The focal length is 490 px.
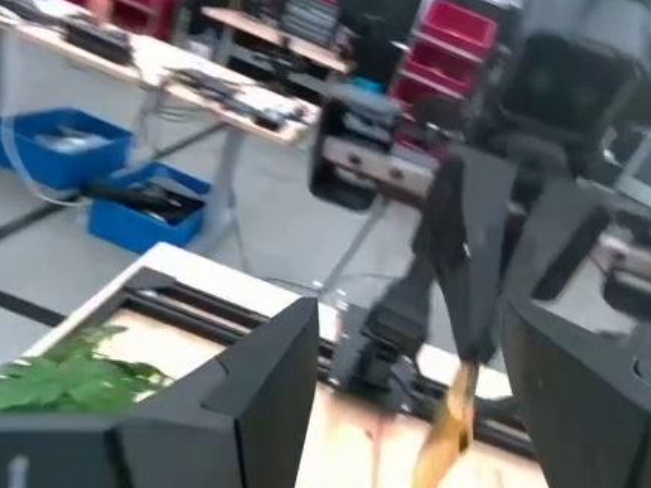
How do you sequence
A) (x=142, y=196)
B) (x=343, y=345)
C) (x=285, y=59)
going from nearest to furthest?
(x=343, y=345), (x=142, y=196), (x=285, y=59)

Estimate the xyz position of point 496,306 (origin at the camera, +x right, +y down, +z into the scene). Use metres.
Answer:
(0.057, 0.021, 0.158)

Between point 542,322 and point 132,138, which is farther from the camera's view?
point 132,138

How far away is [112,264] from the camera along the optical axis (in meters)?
2.158

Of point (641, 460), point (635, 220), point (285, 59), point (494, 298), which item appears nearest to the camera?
point (641, 460)

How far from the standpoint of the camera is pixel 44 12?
2090mm

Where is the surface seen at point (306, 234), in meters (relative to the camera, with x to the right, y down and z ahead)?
(-0.112, -0.061, 3.028)

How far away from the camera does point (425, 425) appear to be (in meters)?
0.684

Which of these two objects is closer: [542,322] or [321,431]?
[542,322]

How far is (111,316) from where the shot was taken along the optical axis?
2.195 feet

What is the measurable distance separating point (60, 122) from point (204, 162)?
84.9cm

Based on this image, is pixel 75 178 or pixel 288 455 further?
pixel 75 178

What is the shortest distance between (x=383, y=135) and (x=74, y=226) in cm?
238.9

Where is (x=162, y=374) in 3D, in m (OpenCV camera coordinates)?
(-0.167, 0.135, 0.518)

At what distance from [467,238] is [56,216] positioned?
2.509 m

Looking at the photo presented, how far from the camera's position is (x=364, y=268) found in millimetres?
2917

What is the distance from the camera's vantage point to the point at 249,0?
14.562 ft

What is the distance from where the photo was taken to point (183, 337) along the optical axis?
0.685m

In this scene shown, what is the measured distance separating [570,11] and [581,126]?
0.046 metres

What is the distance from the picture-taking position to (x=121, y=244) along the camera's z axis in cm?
228.1

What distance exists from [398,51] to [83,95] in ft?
8.405

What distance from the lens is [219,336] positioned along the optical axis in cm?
69.6

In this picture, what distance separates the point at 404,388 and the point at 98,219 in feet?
6.429
